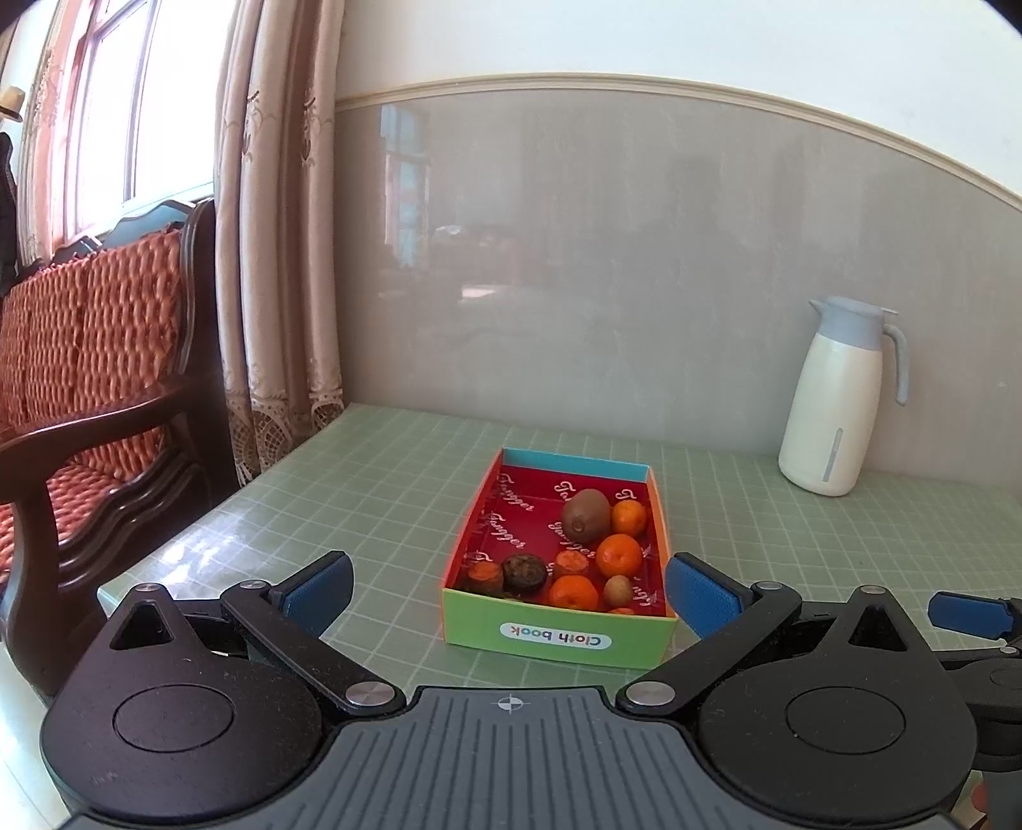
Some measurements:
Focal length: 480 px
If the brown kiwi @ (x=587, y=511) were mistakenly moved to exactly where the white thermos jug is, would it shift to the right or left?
Right.
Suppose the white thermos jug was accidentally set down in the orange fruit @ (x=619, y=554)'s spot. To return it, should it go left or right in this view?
Right.
